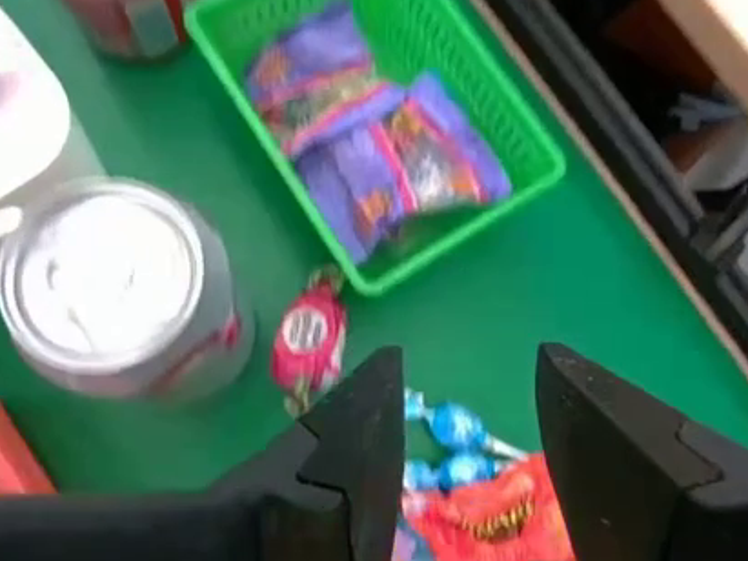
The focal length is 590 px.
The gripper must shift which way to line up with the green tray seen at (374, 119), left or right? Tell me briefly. The green tray seen at (374, 119) is positioned to the gripper's left.
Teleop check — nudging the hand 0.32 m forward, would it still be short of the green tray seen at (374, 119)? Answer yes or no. no
